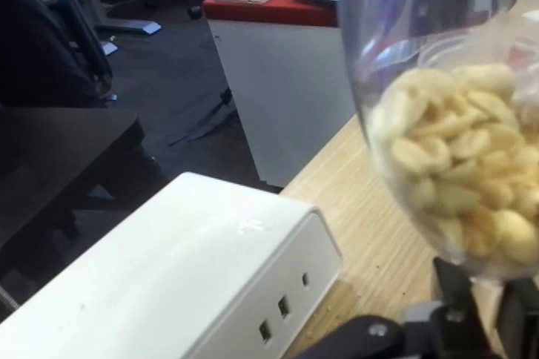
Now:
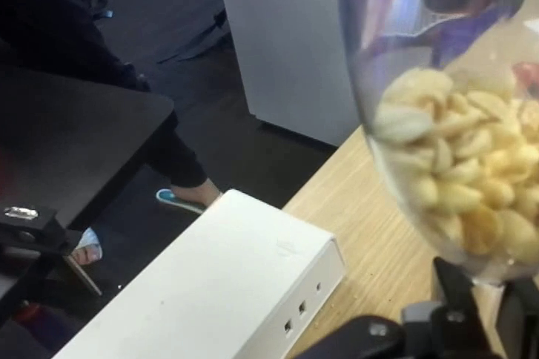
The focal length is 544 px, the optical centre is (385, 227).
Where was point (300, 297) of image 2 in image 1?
[276, 288]
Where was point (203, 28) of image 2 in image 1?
[211, 108]
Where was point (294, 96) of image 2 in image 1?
[303, 156]
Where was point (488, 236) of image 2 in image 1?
moved
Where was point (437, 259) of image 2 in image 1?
on the gripper
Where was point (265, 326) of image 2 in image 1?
[225, 325]
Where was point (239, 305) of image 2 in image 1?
[186, 298]
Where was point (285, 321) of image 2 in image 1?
[258, 322]
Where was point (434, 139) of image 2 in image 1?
moved
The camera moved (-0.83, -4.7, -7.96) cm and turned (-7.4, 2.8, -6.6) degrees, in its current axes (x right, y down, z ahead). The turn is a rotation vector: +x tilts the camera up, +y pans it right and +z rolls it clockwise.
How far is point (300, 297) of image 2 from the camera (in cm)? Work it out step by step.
Match in image 1: (276, 288)
Lens distortion: small
Without the rotation = (276, 288) rotated by (7.4, -2.8, 6.6) degrees = (246, 203)
Disparity in y = 203 - 297 = -94 px
Pixels from centre = 203 - 227 = -24 px
Depth = (focal length * move down - pixels from centre * move ahead) / disparity = (544 * (-4.7) - (-24) * (-7.96)) / (-94) = (-2556.8 - 191.04) / (-94) = -2747.84 / (-94) = 29.2 cm
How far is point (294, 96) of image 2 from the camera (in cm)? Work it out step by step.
Match in image 1: (303, 156)
Lens distortion: small
Without the rotation = (303, 156) rotated by (7.4, -2.8, 6.6) degrees = (286, 71)
Disparity in y = 71 - 96 = -25 px
Pixels from centre = 71 - 227 = -156 px
Depth = (focal length * move down - pixels from centre * move ahead) / disparity = (544 * (-4.7) - (-156) * (-7.96)) / (-25) = (-2556.8 - 1241.76) / (-25) = -3798.56 / (-25) = 151.9 cm
